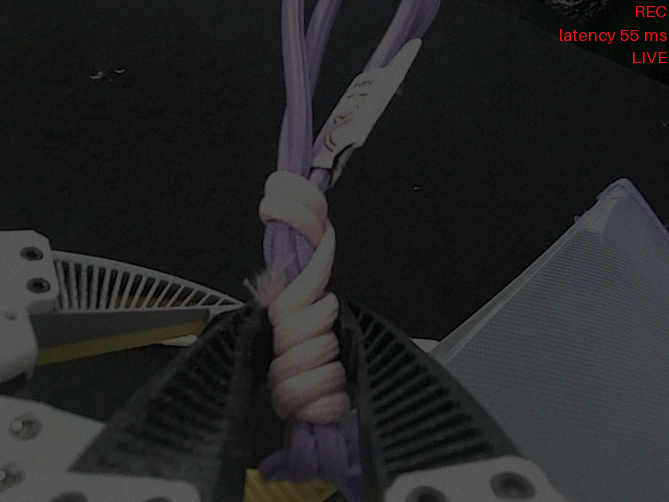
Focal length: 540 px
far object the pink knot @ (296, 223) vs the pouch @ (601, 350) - the pouch
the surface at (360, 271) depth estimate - 282 millimetres
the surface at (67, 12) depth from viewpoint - 413 millimetres
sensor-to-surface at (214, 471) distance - 84 millimetres
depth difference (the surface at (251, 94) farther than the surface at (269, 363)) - 239 millimetres
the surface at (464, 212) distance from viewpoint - 304 millimetres
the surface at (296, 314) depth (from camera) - 124 millimetres
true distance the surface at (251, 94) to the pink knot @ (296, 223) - 266 millimetres
